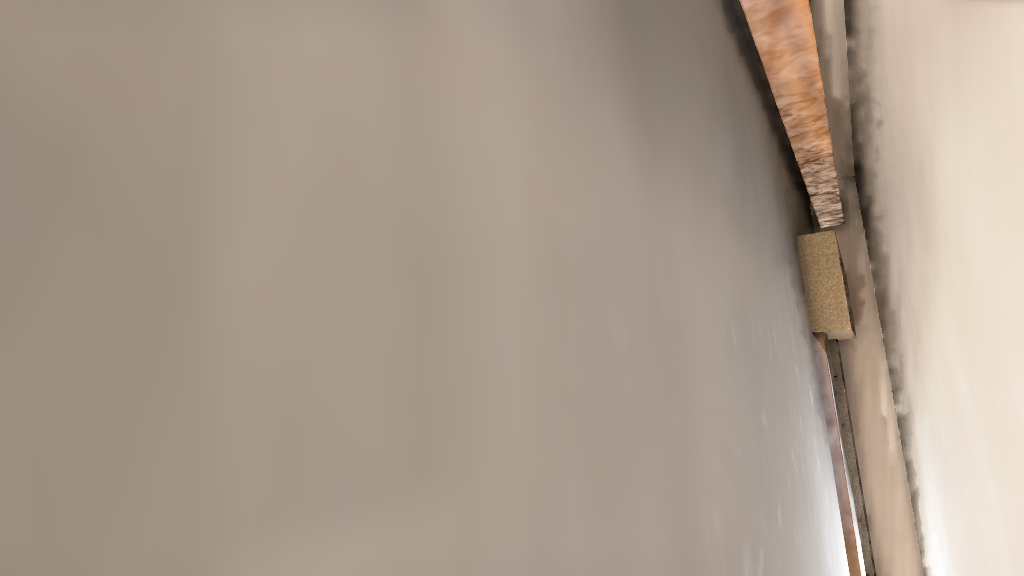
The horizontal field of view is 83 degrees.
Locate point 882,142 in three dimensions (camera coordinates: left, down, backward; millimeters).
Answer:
(-440, -173, -687)

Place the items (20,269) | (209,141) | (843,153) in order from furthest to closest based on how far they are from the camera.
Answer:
(843,153) > (209,141) > (20,269)

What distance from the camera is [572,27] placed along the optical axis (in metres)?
0.248

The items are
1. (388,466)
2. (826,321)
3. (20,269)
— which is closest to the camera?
(20,269)

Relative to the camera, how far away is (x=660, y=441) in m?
0.268

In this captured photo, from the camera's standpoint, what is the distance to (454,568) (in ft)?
0.433

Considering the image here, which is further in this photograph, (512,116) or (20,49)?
(512,116)

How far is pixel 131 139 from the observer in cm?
8.5

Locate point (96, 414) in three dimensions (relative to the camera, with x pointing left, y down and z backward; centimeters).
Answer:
(5.4, 1.7, -7.6)

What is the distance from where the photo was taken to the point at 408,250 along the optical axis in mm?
134

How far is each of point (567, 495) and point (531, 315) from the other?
5.8 centimetres

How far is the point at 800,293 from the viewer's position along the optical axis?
3.520ft

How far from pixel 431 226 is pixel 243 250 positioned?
0.173ft

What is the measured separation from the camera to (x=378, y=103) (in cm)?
13.3

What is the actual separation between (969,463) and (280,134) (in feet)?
1.693

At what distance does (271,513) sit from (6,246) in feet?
0.176

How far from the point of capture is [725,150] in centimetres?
55.7

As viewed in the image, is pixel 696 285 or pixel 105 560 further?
pixel 696 285

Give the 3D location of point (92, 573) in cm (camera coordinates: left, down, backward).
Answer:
(5.3, 3.6, -7.3)

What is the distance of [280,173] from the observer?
106 millimetres

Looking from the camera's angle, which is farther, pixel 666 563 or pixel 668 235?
pixel 668 235

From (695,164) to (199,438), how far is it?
1.320 feet
